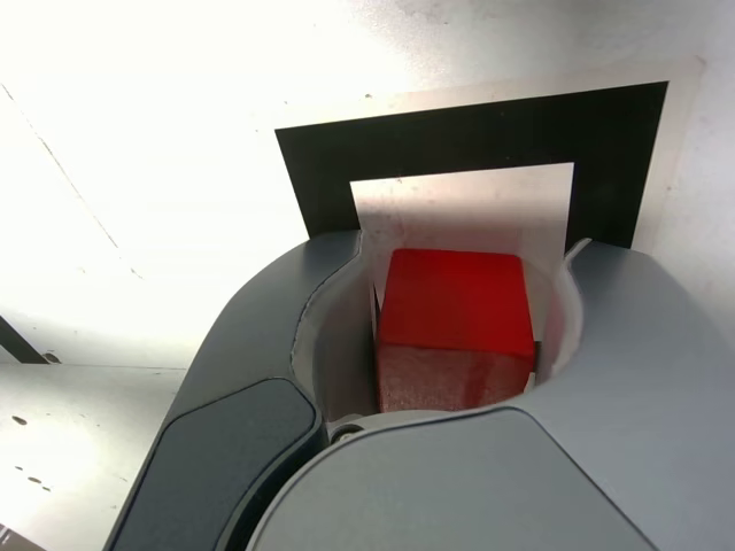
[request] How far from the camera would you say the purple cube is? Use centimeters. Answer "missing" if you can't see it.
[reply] missing
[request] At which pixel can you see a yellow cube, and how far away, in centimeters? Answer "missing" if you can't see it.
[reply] missing
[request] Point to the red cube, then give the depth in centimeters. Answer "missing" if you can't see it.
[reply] column 456, row 315, 12.3 cm
